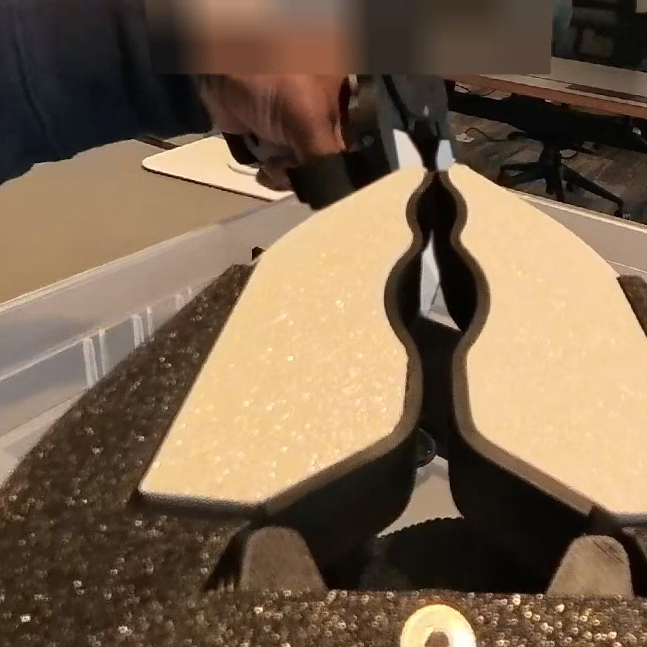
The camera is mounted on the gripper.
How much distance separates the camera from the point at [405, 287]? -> The point at [405, 287] has a depth from the camera of 99 mm.
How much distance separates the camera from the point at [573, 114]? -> The point at [573, 114] has a depth from the camera of 1698 mm.
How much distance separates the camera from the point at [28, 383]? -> The point at [28, 383] has a depth from the camera of 282 mm.
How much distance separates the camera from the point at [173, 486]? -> The point at [173, 486] has a depth from the camera of 73 mm.
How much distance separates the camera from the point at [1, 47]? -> The point at [1, 47] has a depth from the camera of 271 mm.
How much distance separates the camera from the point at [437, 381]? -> The point at [437, 381] has a depth from the camera of 304 mm.
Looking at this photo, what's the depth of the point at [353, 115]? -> From the lens, the point at [353, 115] is about 277 mm away.
